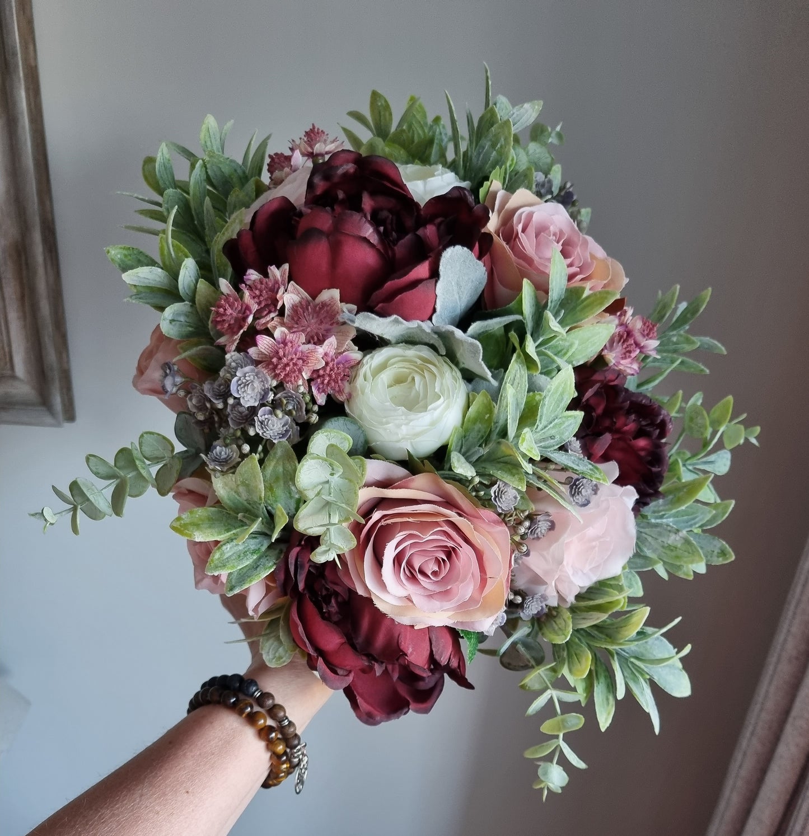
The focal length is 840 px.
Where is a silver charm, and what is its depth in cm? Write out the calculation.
Position in the image: (301, 768)
Edge pixels: (299, 794), (304, 743)
Size in pixels = √((304 − 299)² + (794 − 743)²) = 51 px
Physical size ≈ 2.9 cm
Distance = focal length × physical size ÷ size in pixels = 840 × 2.9 ÷ 51 = 47.8 cm
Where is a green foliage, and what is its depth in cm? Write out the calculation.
Position in the image: (594, 667)
Edge pixels: (534, 786), (641, 590)
Size in pixels = √((641 − 534)² + (786 − 590)²) = 223 px
Physical size ≈ 11.7 cm
Distance = focal length × physical size ÷ size in pixels = 840 × 11.7 ÷ 223 = 44.1 cm
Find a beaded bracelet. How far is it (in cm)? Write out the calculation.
Position in the image: (259, 722)
Edge pixels: (215, 676), (306, 773)
Size in pixels = √((306 − 215)² + (773 − 676)²) = 133 px
Physical size ≈ 7.2 cm
Distance = focal length × physical size ÷ size in pixels = 840 × 7.2 ÷ 133 = 45.5 cm
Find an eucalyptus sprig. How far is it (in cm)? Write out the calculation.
Position in the image: (122, 480)
Edge pixels: (35, 519), (196, 450)
Size in pixels = √((196 − 35)² + (519 − 450)²) = 175 px
Physical size ≈ 8.3 cm
Distance = focal length × physical size ÷ size in pixels = 840 × 8.3 ÷ 175 = 39.8 cm
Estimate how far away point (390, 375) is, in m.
0.351
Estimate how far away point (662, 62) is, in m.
0.530
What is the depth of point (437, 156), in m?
0.455
